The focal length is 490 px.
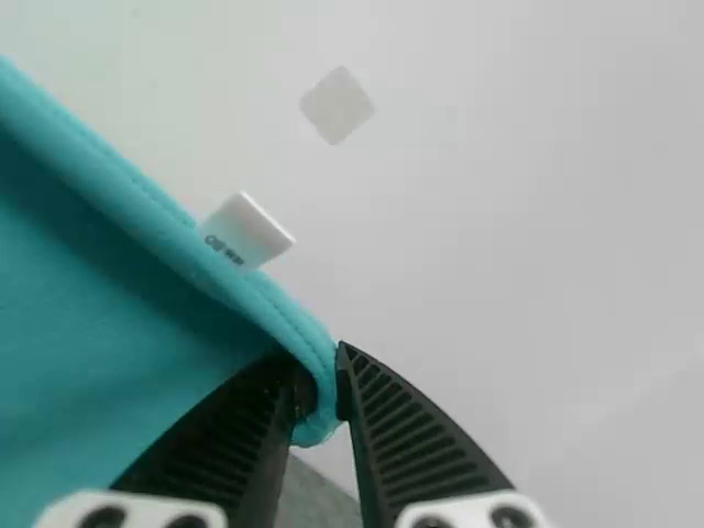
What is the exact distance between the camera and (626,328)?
517mm

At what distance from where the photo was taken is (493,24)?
40.9cm

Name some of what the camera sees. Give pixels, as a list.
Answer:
- white label (248,237)

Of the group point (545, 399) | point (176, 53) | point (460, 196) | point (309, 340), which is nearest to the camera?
point (309, 340)

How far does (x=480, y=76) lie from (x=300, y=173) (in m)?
0.174

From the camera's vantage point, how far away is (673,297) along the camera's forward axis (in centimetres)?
50.7

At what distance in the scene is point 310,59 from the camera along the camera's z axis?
40.8 centimetres

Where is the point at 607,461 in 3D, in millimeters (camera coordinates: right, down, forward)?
(287, 230, 582)

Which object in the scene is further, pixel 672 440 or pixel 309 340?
pixel 672 440

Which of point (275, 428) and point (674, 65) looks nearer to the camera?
point (275, 428)

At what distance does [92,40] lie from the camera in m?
0.389

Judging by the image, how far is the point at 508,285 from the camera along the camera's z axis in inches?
19.32

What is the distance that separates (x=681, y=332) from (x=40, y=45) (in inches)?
25.63

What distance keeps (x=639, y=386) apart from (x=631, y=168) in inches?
9.66

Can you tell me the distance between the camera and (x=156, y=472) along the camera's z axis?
80 millimetres

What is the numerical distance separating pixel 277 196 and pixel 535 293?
0.269 meters

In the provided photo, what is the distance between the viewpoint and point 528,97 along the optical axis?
0.431 m

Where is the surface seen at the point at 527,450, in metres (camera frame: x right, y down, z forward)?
(0.189, 0.213, 0.571)
